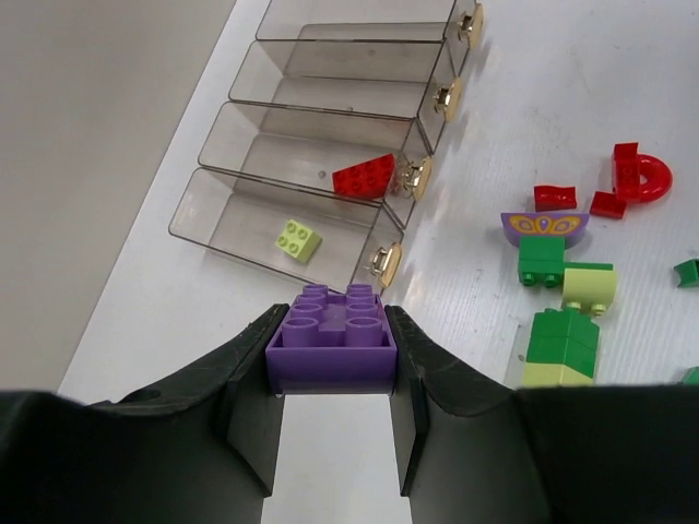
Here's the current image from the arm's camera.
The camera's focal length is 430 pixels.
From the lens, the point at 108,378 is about 0.489 meters away.
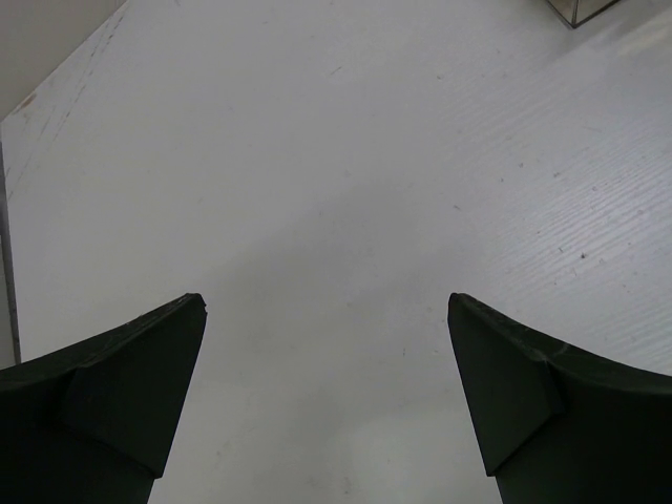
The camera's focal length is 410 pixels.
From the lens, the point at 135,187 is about 0.380 meters away.
